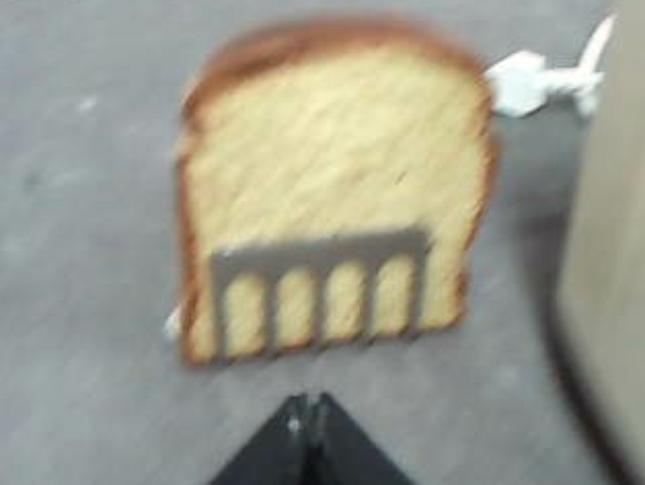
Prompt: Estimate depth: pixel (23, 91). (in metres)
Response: About 0.559 metres from the camera.

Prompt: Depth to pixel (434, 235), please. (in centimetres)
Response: It's about 34.0 centimetres away.

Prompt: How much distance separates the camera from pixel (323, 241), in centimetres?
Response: Pixel (323, 241) sits about 33.0 centimetres away.

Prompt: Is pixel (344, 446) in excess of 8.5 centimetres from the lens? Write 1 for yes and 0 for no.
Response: 1

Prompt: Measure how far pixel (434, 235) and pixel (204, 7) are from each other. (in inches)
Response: 14.9 inches or so.

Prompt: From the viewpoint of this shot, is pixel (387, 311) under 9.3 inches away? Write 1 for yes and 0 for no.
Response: 0

